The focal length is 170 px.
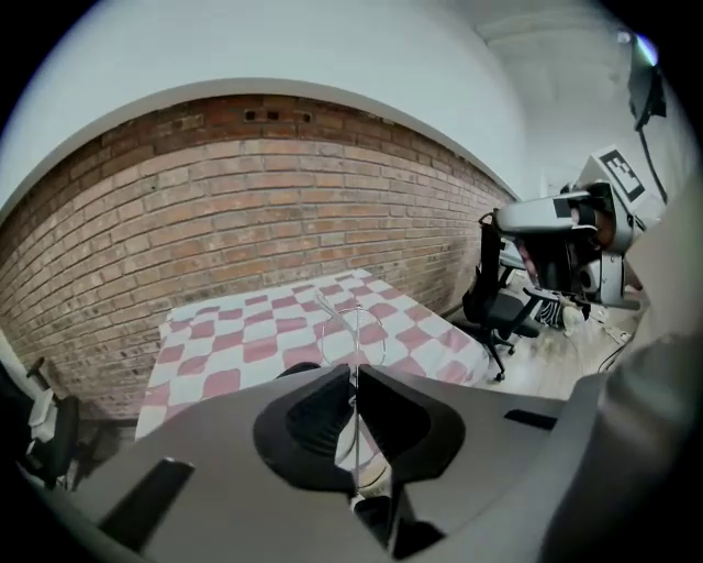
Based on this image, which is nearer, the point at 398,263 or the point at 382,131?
the point at 382,131

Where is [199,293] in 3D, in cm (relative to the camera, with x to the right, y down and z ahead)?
(-55.7, 3.6, 47.8)

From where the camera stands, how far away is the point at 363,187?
2.111 ft

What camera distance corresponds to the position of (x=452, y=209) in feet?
3.275

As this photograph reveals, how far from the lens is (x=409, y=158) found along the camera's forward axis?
687 mm

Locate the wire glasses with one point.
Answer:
(353,341)

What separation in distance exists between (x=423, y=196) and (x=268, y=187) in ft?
2.556

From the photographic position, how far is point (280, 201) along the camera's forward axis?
20.29 inches

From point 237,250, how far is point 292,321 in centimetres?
32.6

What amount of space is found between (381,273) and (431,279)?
526 mm

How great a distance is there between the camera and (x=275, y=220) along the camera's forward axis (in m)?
0.532

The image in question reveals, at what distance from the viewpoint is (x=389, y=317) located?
0.467 metres

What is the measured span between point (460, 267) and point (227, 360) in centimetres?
171.7

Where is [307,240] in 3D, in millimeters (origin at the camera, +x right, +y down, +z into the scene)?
(-176, -167, 621)

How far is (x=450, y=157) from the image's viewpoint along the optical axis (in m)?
0.814

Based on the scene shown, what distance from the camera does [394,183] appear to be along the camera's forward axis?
707 mm

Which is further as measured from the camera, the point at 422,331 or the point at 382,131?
the point at 382,131

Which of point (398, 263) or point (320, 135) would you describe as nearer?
point (320, 135)
